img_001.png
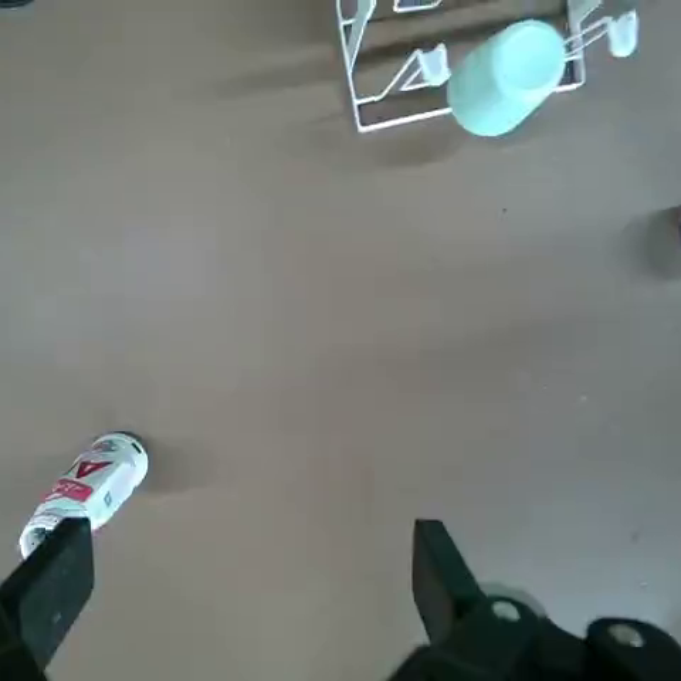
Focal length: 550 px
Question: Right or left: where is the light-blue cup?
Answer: right

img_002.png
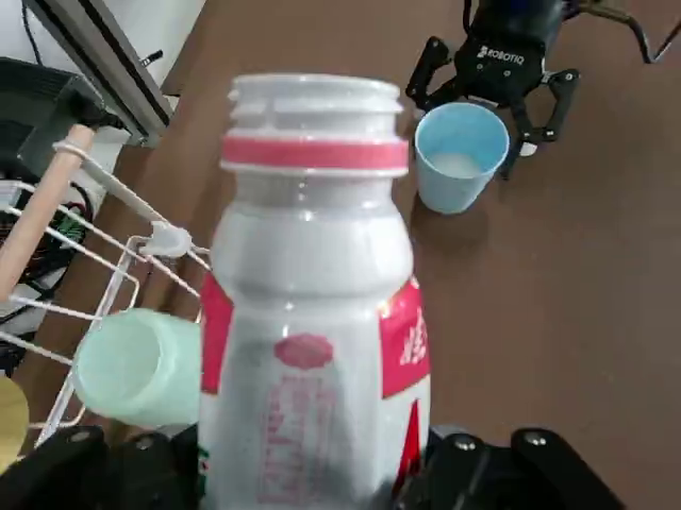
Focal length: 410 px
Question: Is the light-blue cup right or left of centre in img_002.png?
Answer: right

